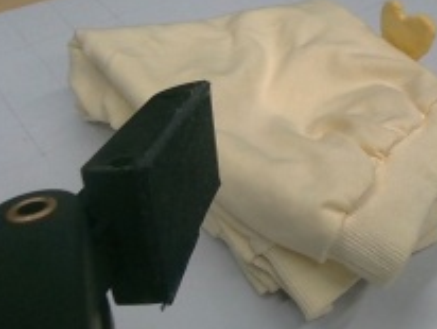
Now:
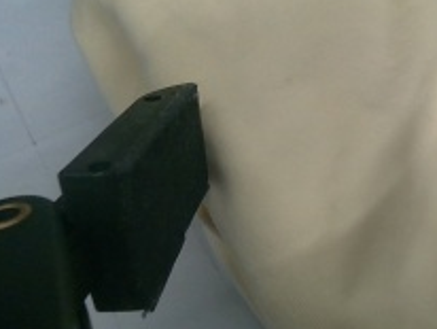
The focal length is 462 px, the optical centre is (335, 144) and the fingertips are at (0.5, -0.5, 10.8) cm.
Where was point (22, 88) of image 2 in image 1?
[37, 132]
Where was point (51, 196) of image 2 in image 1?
[74, 190]
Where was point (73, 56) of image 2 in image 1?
[67, 112]
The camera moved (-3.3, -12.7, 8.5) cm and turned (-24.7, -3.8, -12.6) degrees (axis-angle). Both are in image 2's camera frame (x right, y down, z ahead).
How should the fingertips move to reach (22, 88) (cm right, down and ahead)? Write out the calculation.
Match in image 1: (37, 132)
Lens distortion: small
Without the rotation = (37, 132) rotated by (24.7, 3.8, 12.6) degrees = (74, -149)
Parallax in y = -149 − 88 = -237 px
Pixels from centre = -149 − 144 = -293 px
Depth = (focal length × move down − pixels from centre × move ahead) / parallax = (462 × (-12.7) − (-293) × 8.5) / (-237) = (-5867.4 − (-2490.5)) / (-237) = -3376.9 / (-237) = 14.2 cm
Right of the camera = (x − centre x) × depth / focal length = (22 − 335) × 14.2 / 462 = -9.6 cm
Down from the camera = (y − centre y) × depth / focal length = (88 − 144) × 14.2 / 462 = -1.7 cm
From the fingertips = (right, down, depth) − fingertips = (-9.6, -1.7, 14.2) − (0.5, -0.5, 10.8) = (-10.1, -1.2, 3.4) cm
If I closed now, would that point be between the fingertips? no
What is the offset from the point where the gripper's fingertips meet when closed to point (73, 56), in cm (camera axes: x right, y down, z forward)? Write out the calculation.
Match in image 1: (67, 112)
Lens distortion: small
Without the rotation = (67, 112) rotated by (24.7, 3.8, 12.6) degrees = (105, -168)
Parallax in y = -168 − 56 = -224 px
Pixels from centre = -168 − 144 = -312 px
Depth = (focal length × move down − pixels from centre × move ahead) / parallax = (462 × (-12.7) − (-312) × 8.5) / (-224) = (-5867.4 − (-2652)) / (-224) = -3215.4 / (-224) = 14.4 cm
Right of the camera = (x − centre x) × depth / focal length = (73 − 335) × 14.4 / 462 = -8.2 cm
Down from the camera = (y − centre y) × depth / focal length = (56 − 144) × 14.4 / 462 = -2.7 cm
From the fingertips = (right, down, depth) − fingertips = (-8.2, -2.7, 14.4) − (0.5, -0.5, 10.8) = (-8.7, -2.2, 3.6) cm
If I closed now, would that point be between the fingertips? no
